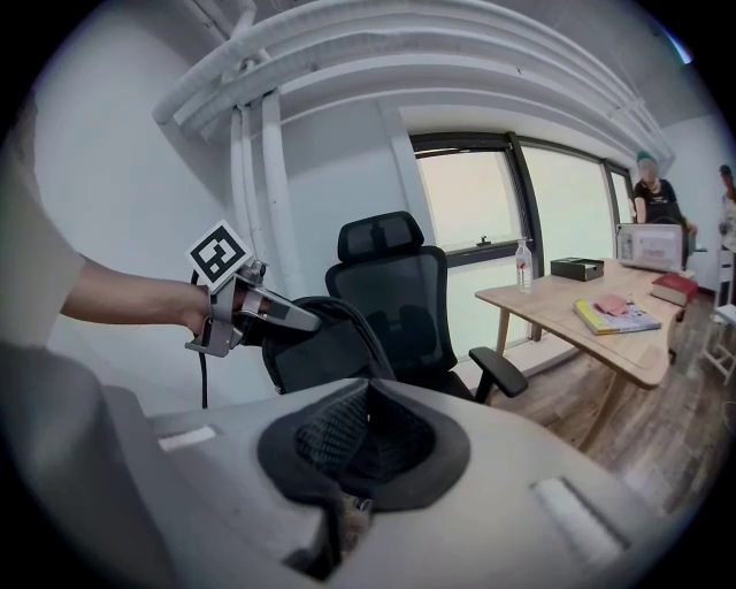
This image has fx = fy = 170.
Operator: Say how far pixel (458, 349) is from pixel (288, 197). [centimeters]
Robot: Around 150.7 centimeters.
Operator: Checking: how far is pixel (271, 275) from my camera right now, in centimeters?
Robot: Approximately 68.5 centimeters.
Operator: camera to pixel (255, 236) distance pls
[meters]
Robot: I'd estimate 0.639 meters.
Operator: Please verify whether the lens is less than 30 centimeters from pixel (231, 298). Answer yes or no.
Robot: yes
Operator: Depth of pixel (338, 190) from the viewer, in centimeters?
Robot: It's 78.9 centimeters away.
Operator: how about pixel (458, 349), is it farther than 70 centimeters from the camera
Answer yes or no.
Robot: yes
